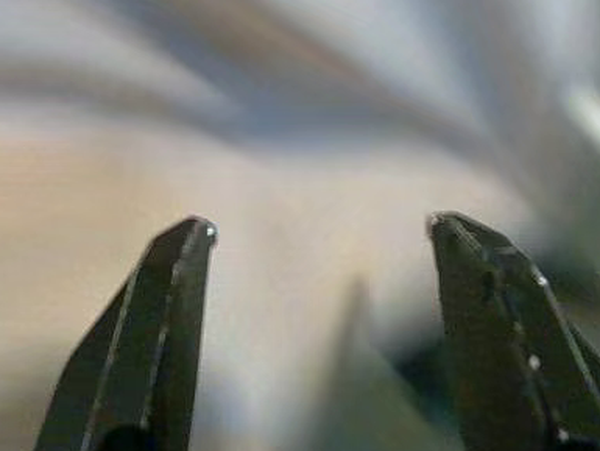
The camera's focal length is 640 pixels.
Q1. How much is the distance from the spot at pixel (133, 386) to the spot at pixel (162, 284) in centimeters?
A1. 1.6 cm

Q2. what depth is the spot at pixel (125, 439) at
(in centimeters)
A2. 6.8 cm

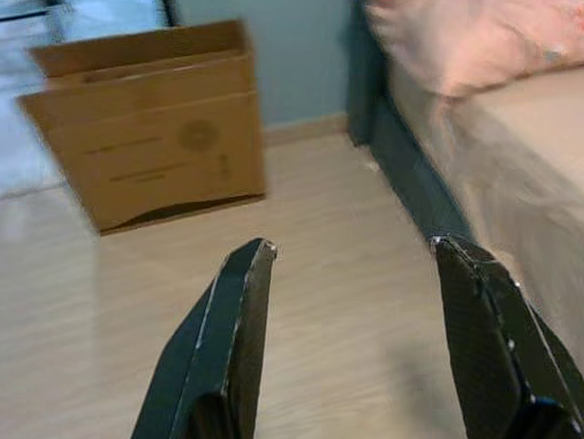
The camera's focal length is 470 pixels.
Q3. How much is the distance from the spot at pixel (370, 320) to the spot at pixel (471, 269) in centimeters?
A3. 90.9 cm

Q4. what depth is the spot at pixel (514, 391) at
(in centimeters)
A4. 6.8 cm

